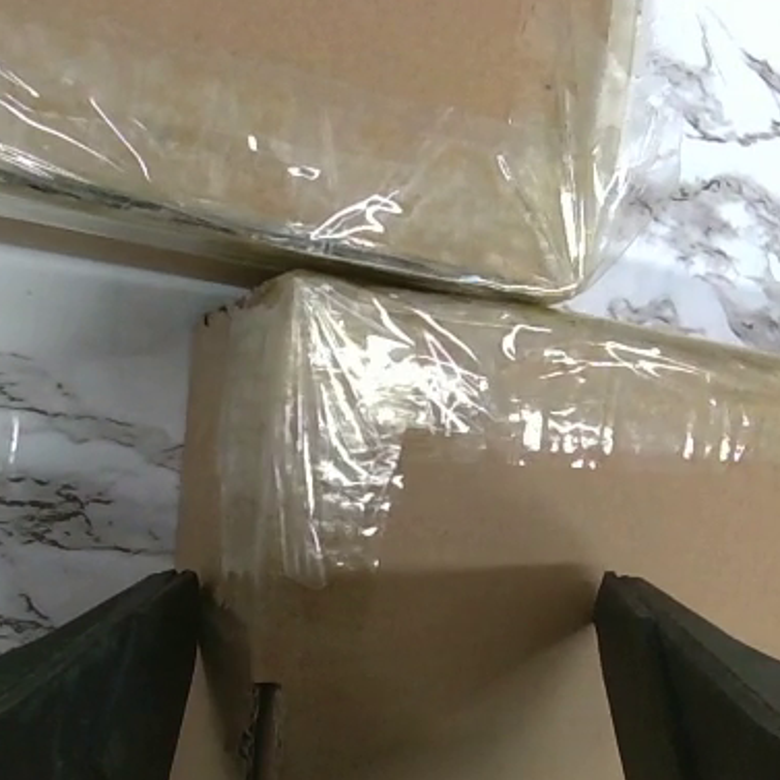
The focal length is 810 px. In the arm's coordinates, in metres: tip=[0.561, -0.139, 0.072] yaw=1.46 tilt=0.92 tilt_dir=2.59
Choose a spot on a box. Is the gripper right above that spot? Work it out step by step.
Box: pixel (408, 522)
Where the gripper would land: (398, 594)
Gap right in the picture ≈ -0.007 m
Gap up in the picture ≈ 0.015 m
Picture right, in the arm's axes = (cos(yaw), sin(yaw)) = (cos(1.46), sin(1.46)) = (0.111, 0.994)
Picture up, in the arm's axes = (-sin(yaw), cos(yaw)) = (-0.994, 0.111)
Move = gap right × picture right + gap up × picture up = -0.007 × (0.111, 0.994) + 0.015 × (-0.994, 0.111) = (-0.016, -0.005) m
Goal = tip + move = (0.561, -0.139) + (-0.016, -0.005) = (0.545, -0.144) m
Length of the move = √((-0.016)² + (-0.005)²) = 0.017 m
Lined up (within 0.02 m)? 0.017 < 0.02, so yes
